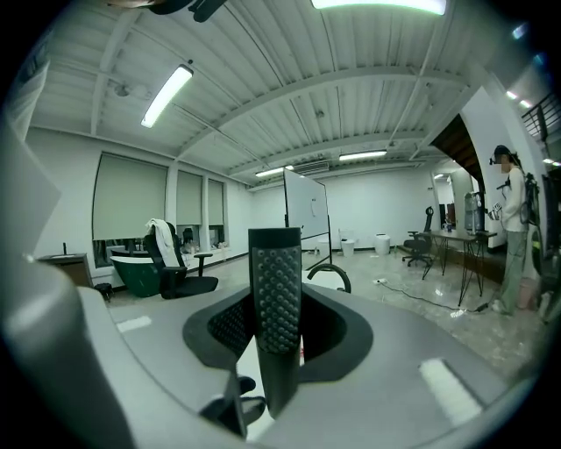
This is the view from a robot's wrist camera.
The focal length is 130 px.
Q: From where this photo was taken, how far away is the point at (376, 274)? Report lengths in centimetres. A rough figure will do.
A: 202 centimetres
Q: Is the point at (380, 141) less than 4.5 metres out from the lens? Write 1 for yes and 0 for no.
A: 1
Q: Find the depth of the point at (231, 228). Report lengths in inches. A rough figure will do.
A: 167 inches
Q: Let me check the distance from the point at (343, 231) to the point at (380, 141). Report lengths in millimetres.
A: 2646 millimetres
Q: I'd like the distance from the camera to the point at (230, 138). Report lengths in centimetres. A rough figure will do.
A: 225 centimetres
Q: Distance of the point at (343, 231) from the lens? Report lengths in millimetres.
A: 3838 millimetres
